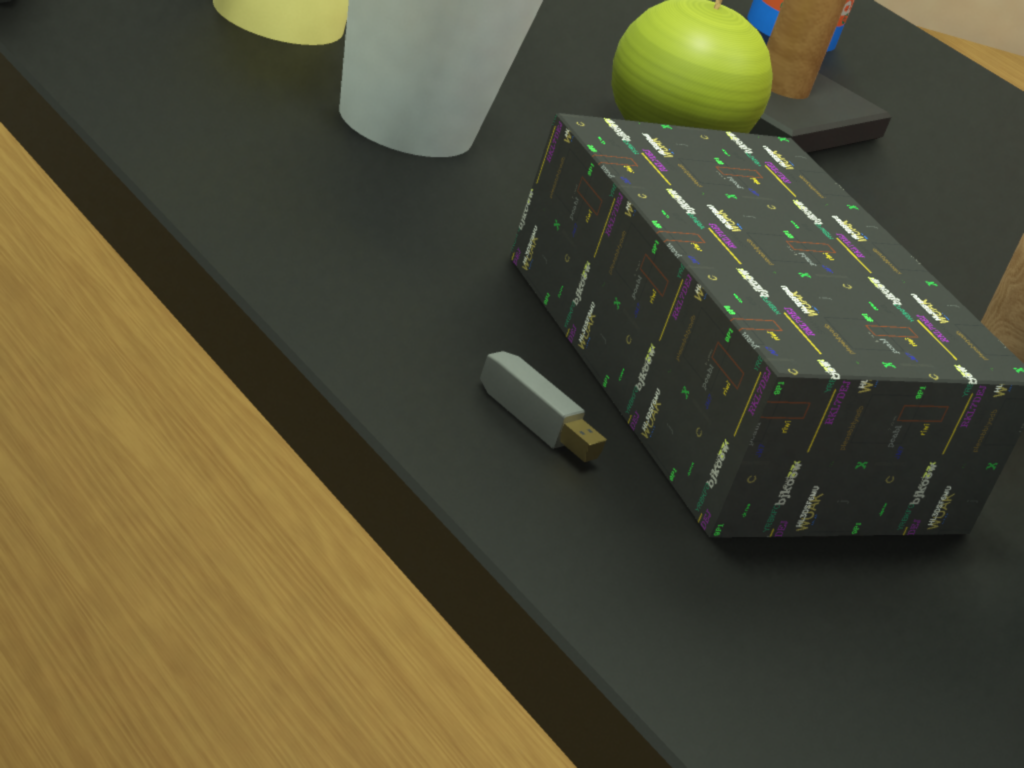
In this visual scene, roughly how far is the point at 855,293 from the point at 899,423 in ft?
0.175

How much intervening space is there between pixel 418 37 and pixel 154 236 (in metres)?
0.138

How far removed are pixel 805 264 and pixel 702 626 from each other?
0.467 feet

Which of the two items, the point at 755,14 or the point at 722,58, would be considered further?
the point at 755,14

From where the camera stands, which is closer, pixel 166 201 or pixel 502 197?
pixel 166 201

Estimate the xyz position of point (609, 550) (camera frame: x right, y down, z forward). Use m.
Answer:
(0.029, 0.049, 0.537)

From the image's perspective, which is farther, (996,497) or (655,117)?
(655,117)

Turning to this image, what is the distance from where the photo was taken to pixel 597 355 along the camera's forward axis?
2.036 feet

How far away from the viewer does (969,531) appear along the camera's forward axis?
23.74 inches

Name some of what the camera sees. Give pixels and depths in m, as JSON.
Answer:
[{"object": "box", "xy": [766, 334], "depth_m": 0.547}]

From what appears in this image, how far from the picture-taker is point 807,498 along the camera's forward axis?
0.563 m

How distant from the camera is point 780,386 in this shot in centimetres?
53.0

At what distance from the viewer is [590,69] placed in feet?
2.889

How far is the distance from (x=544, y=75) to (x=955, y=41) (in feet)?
10.795

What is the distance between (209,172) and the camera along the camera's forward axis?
671 mm

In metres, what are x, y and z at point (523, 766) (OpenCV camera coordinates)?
(0.010, 0.335, 1.594)

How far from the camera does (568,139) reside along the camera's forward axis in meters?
0.643

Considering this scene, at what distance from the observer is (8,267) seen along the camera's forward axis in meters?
2.051
